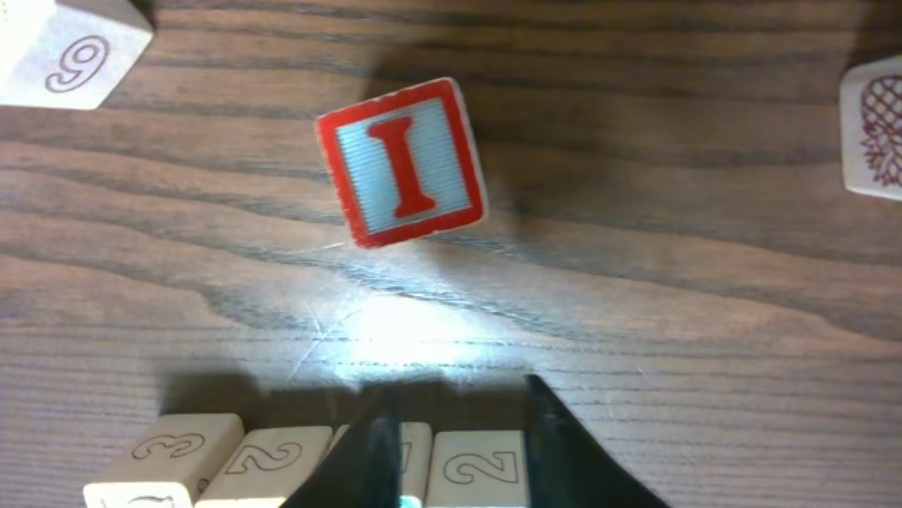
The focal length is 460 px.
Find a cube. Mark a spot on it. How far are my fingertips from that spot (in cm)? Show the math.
Where the fingertips would meet: pixel (445, 420), depth ≈ 9.5 cm
Cube: pixel (396, 140), depth ≈ 9.2 cm
Ahead = object depth - fingertip depth = 9.2 - 9.5 = -0.3 cm
Right of the fingertips ≈ -1.0 cm
Down from the fingertips ≈ -5.7 cm
Total distance = sqrt(ahead^2 + right^2 + down^2) = sqrt((-0.3)^2 + (-1.0)^2 + (-5.7)^2) = 5.8 cm
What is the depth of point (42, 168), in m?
0.13
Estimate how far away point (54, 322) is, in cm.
14.3
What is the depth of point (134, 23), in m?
0.11
